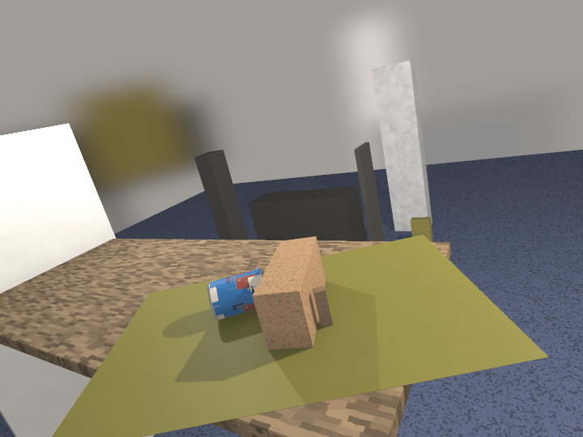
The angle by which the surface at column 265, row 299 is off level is 90°.
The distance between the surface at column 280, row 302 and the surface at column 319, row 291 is 0.074 m.
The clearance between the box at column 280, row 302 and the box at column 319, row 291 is 0.004 m.
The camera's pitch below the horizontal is 18°.
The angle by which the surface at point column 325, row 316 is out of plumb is 0°.
